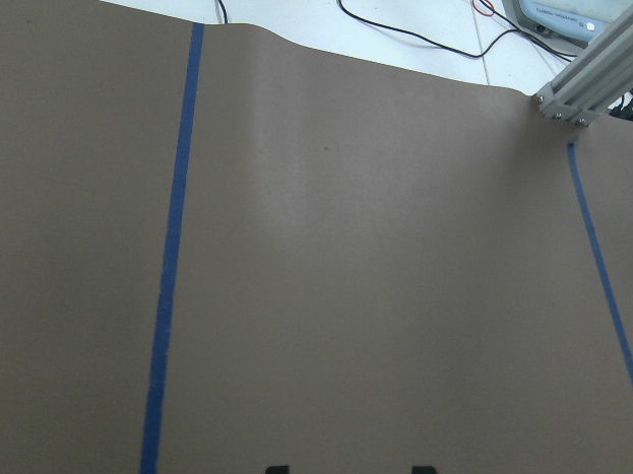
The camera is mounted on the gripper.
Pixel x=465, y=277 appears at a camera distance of 0.40 metres.
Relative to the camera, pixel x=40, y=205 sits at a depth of 0.33 metres.
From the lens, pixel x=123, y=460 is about 0.28 metres away.
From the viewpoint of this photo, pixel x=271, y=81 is 0.43 metres away.
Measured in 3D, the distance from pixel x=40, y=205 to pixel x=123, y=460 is 0.18 metres.
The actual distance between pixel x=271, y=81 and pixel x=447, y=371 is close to 0.29 metres.
